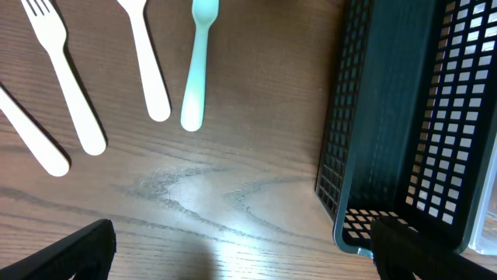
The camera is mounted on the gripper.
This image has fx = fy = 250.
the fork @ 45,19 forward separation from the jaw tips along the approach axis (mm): 188
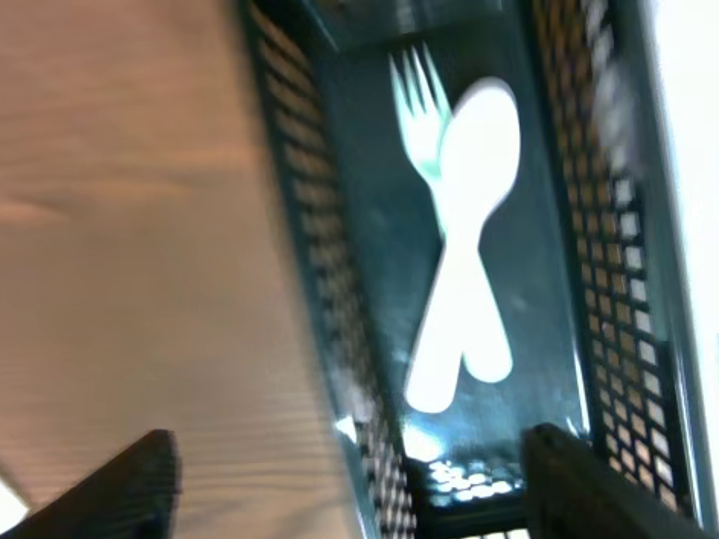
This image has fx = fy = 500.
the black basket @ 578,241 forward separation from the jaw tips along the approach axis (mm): 143
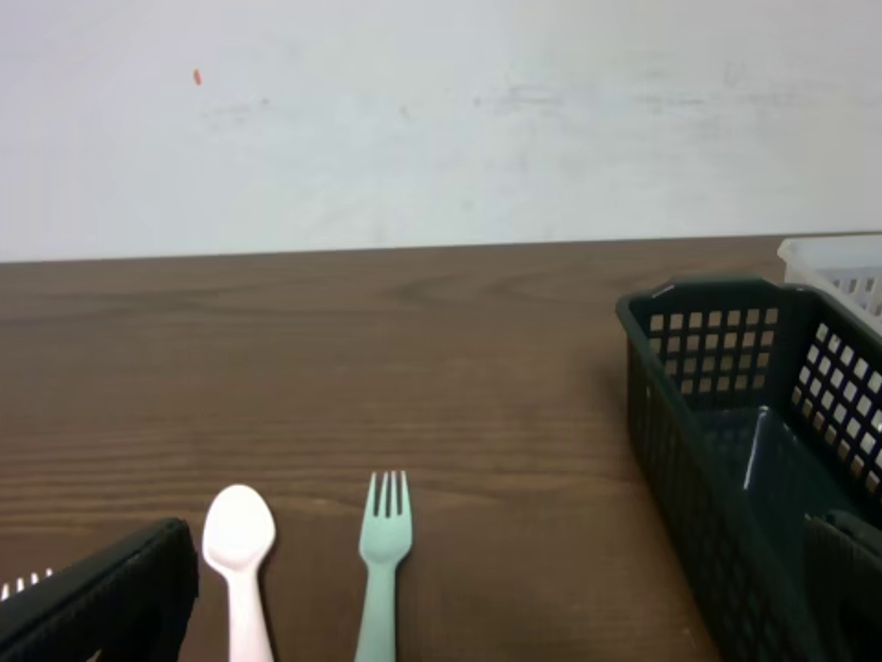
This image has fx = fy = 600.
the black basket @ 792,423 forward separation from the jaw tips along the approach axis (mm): 233
